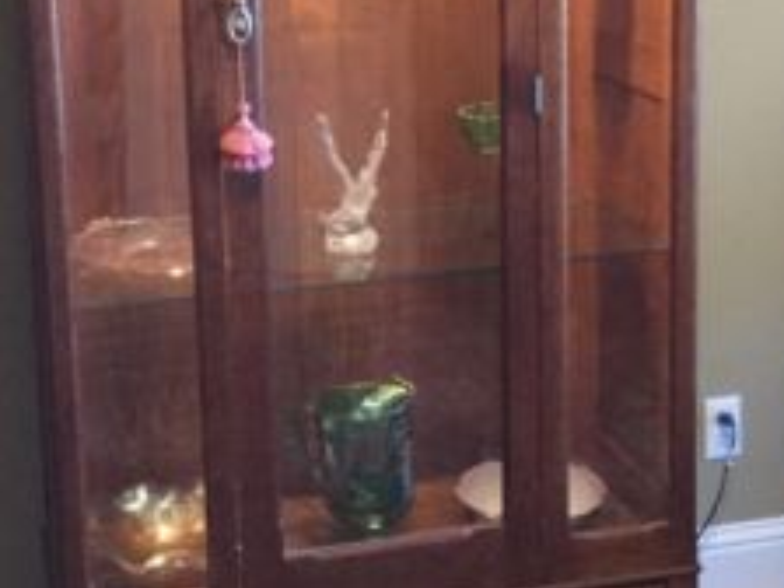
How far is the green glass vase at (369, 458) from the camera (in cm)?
217.0
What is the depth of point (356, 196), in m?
2.16
